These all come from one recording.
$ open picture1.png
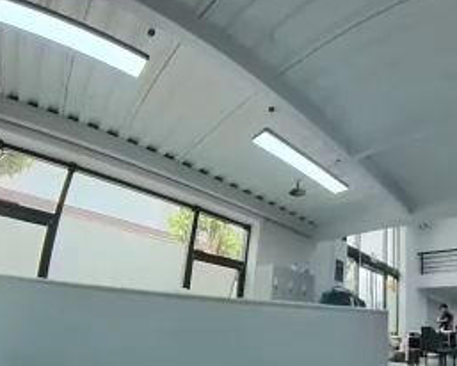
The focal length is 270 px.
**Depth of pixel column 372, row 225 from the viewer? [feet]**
About 12.2 ft

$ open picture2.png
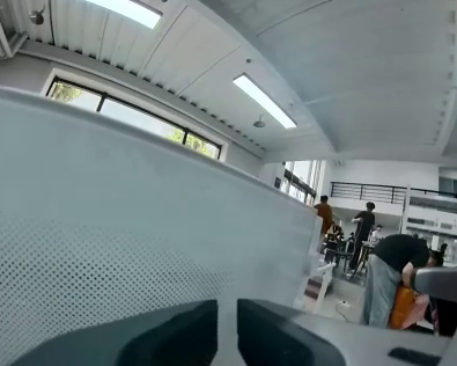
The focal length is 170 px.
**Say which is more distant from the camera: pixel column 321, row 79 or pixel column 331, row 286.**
Pixel column 331, row 286

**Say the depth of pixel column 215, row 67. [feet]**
About 7.4 ft

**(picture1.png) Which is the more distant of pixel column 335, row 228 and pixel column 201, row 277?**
Pixel column 335, row 228

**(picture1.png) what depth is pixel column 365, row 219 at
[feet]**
About 12.7 ft

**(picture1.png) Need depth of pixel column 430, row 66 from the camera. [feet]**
About 5.7 ft

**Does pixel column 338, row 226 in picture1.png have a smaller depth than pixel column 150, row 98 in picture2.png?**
Nope

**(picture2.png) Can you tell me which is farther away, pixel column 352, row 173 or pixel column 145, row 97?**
Pixel column 352, row 173

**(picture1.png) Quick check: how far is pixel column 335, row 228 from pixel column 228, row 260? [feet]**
About 6.2 ft

